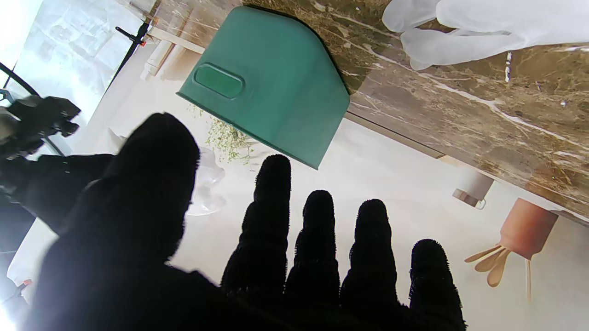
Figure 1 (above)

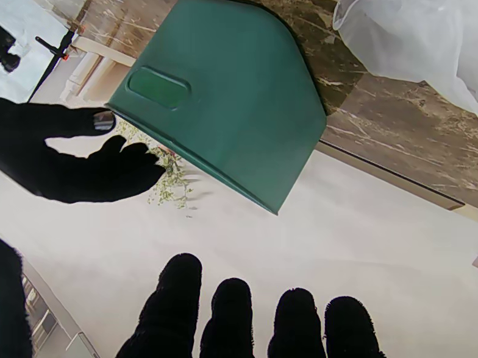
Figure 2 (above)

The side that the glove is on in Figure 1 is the right.
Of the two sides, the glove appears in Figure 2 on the left.
